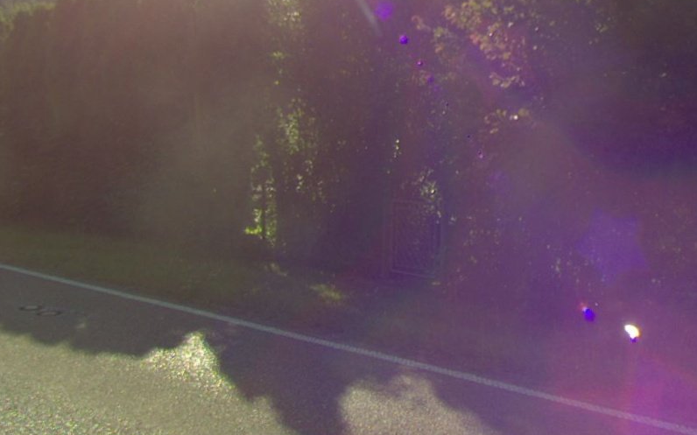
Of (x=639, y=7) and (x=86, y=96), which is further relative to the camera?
(x=86, y=96)

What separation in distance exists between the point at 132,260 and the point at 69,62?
6.33 meters

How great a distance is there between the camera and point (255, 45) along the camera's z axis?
1277cm

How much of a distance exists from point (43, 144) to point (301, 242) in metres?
7.76

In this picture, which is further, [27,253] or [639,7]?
[27,253]

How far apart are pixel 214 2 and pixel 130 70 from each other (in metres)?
2.09

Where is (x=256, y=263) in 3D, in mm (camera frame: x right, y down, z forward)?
(-1308, 629, 13274)

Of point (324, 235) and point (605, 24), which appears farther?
point (324, 235)

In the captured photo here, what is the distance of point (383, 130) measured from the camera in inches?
479

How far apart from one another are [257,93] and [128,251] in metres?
2.84

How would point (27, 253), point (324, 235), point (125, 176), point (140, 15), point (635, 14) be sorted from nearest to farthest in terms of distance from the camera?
point (635, 14)
point (27, 253)
point (324, 235)
point (140, 15)
point (125, 176)

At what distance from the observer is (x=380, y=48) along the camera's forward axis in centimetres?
1147

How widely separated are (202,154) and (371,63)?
15.2 ft

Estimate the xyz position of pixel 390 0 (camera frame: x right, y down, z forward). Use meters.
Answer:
(0.51, -2.61, 10.64)

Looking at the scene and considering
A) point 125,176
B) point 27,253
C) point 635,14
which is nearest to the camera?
point 635,14

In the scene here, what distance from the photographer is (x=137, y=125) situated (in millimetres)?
15142

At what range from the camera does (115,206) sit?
603 inches

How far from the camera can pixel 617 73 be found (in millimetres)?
7415

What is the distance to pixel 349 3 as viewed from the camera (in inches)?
425

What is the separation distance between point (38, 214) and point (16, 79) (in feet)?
9.01

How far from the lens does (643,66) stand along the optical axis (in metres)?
6.61

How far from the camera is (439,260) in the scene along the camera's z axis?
12905 millimetres

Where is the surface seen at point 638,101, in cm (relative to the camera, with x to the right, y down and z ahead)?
(242, -93, 703)
